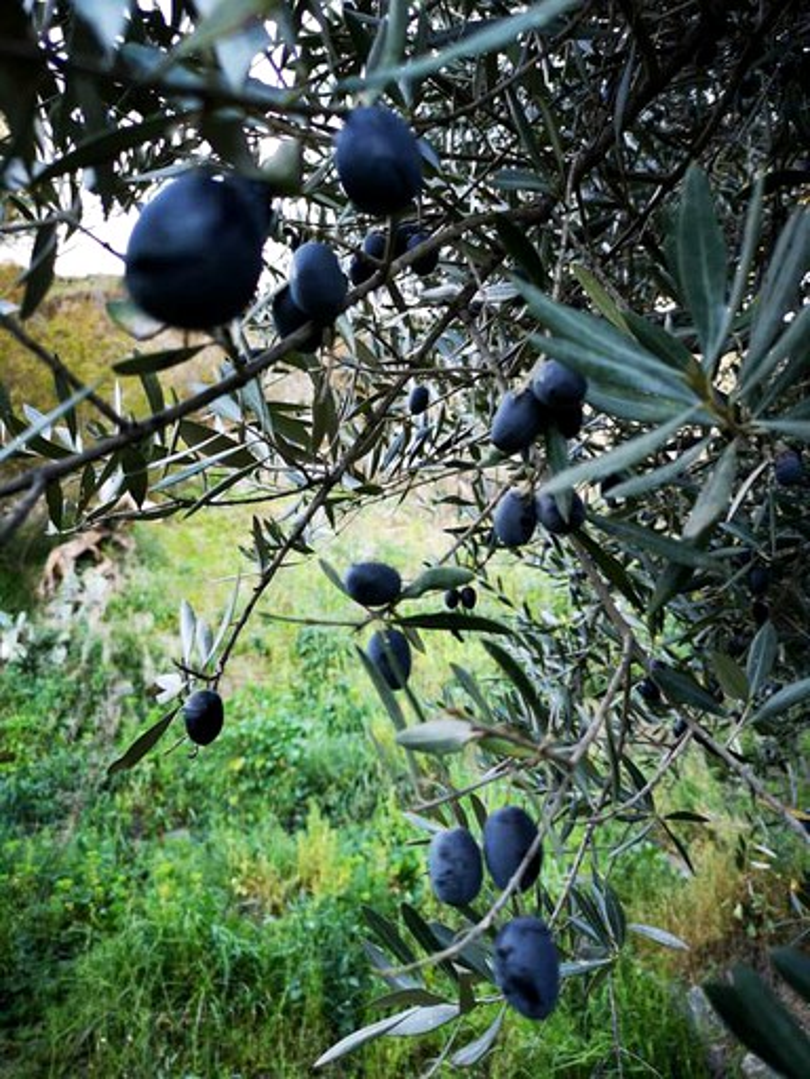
### The point at <452, 846>: less than 100 mm from camera?
no

### distance camera the ripe dark olive located at <197, 251>
Give it in mm. Reply in plain English.
186 mm, roughly.

### Can you tell how far the point at <638, 376> is from the camera, in mm? Reply in plain English.
Close to 218 mm.

### Taking the point at <9, 60> as the closer one, how much farther is the point at <148, 253>, in mm? Reply in plain English.
Something like 28 mm.

